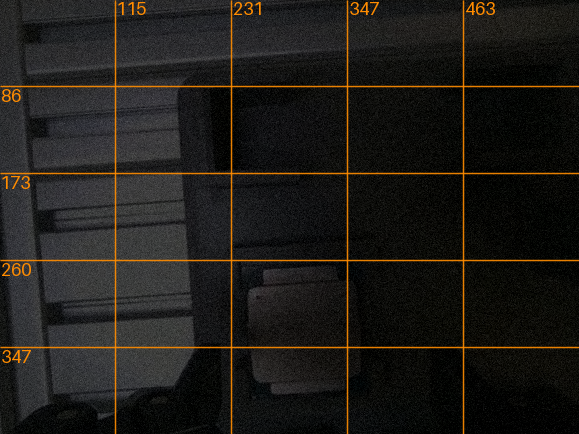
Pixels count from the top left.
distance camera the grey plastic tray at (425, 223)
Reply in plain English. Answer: Looks like 19.3 centimeters.
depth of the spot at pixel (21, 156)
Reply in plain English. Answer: Close to 20.0 centimeters.
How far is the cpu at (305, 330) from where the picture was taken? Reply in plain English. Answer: 18.1 centimeters or so.
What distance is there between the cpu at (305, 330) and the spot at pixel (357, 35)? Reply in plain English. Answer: Straight line: 12.2 centimeters.
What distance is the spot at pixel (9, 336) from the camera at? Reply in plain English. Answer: Roughly 20.5 centimeters.
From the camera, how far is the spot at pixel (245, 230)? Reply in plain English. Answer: Looks like 19.3 centimeters.
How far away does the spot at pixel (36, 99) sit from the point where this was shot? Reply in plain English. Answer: 19.9 centimeters, roughly.
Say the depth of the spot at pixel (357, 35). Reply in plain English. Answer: Somewhere near 19.7 centimeters.
